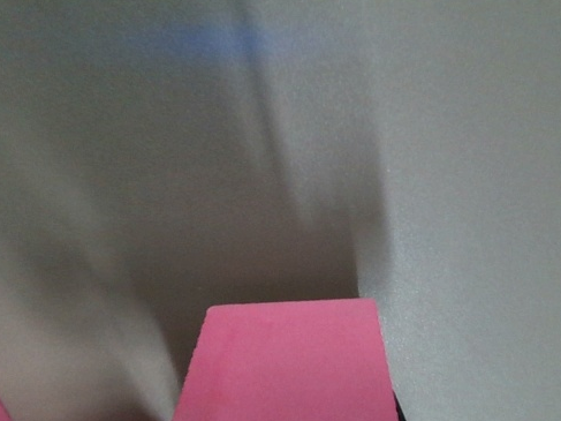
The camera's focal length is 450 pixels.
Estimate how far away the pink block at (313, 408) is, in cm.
12.0
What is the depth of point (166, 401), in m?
0.180
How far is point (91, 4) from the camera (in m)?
0.136
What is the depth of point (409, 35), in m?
0.149
